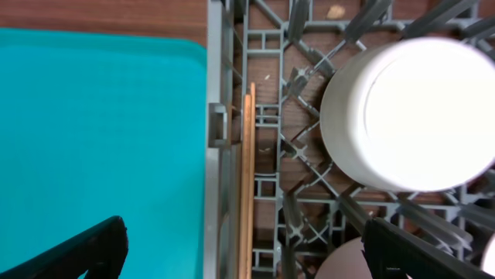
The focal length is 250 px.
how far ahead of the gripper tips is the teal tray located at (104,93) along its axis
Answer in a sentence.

Projected onto the approach axis, the distance from the fingertips to the teal tray located at (104,93) comes to 20 cm.

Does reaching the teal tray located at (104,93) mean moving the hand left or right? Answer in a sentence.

Compared with the jaws, the teal tray located at (104,93) is off to the left.

